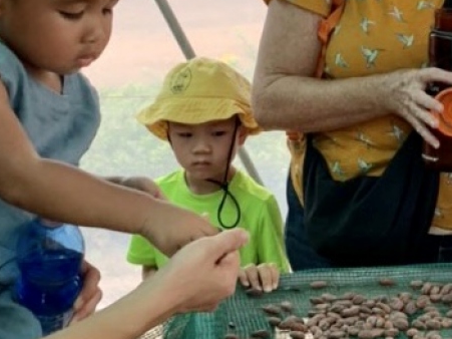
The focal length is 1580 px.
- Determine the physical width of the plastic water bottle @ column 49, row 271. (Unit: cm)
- 7.3 cm, roughly.
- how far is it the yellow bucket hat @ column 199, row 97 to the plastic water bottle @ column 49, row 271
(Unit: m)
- It's about 0.844 m.
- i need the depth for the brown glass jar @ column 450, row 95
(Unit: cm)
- It's about 200.2 cm away.
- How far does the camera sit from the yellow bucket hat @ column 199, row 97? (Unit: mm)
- 2707 mm, roughly.
